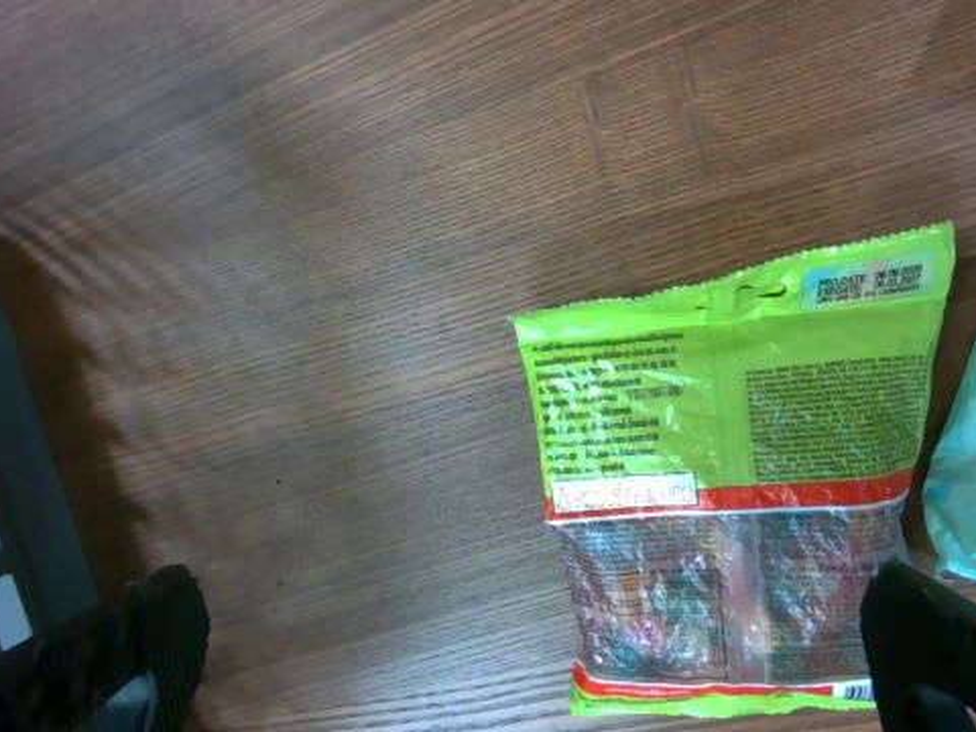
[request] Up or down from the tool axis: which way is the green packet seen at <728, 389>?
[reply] down
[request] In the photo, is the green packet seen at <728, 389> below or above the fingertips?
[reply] above
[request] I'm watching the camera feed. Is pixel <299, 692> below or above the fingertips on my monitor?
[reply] below
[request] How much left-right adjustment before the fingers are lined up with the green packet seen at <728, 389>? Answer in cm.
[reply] 6.4 to the right
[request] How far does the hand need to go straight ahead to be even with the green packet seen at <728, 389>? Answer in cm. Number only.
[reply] 12.3
